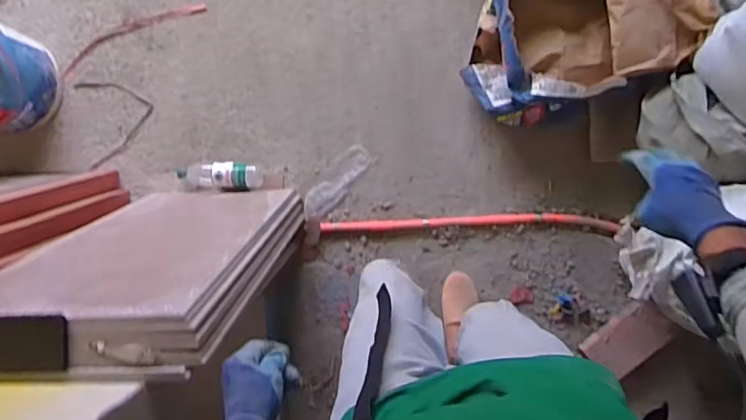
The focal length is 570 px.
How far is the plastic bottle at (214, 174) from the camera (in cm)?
141.2
